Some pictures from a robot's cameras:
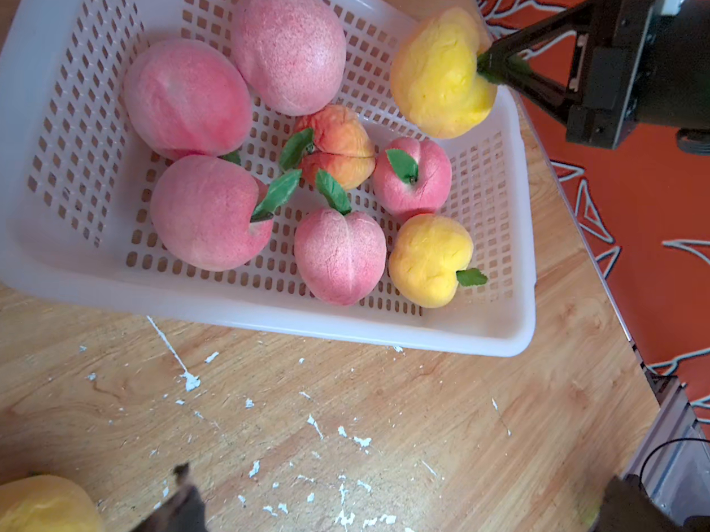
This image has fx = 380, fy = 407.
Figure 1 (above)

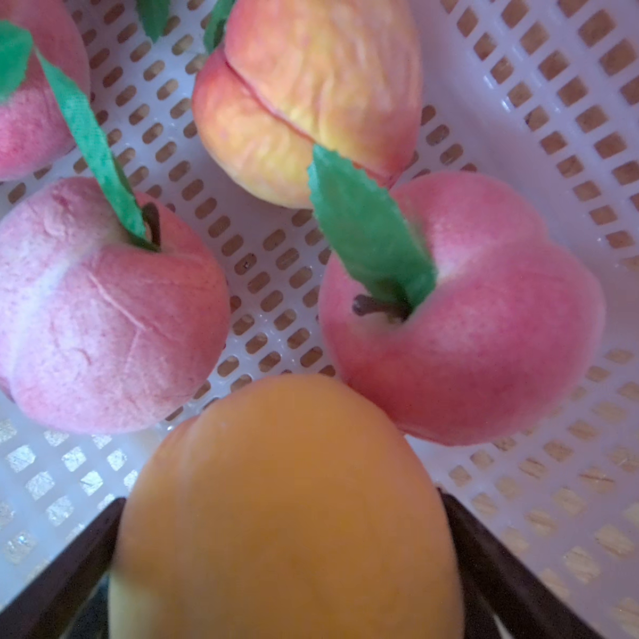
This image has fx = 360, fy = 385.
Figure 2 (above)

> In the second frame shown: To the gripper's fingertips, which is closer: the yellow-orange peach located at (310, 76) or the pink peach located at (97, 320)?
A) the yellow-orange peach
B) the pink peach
B
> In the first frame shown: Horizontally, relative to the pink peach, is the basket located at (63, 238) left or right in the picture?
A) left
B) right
A
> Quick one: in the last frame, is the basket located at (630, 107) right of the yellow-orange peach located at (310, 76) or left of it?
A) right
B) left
A
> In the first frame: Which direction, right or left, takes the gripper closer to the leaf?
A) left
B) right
A
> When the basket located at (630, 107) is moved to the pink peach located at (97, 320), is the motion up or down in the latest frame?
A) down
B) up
A
